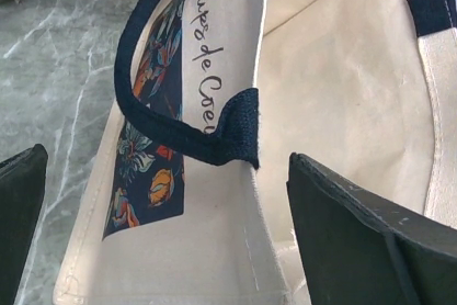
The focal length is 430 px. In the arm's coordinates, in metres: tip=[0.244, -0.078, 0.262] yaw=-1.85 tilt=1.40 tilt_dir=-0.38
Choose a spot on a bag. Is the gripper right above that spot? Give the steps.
Bag: at (297, 15)
Spot straight below the gripper: (17, 256)
Offset right in the image ≈ 0.217 m
Offset up in the image ≈ 0.249 m
Image right, in the arm's axes = (cos(yaw), sin(yaw)) = (cos(-1.85), sin(-1.85)) = (-0.276, -0.961)
Image up, in the arm's axes = (-sin(yaw), cos(yaw)) = (0.961, -0.276)
Move = offset right × image right + offset up × image up = 0.217 × (-0.276, -0.961) + 0.249 × (0.961, -0.276) = (0.179, -0.277) m
New position = tip + move = (0.244, -0.078) + (0.179, -0.277) = (0.423, -0.355) m
Length of the move = √(0.179² + (-0.277)²) = 0.330 m
Lined up (within 0.02 m)? 0.330 ≥ 0.02, so no
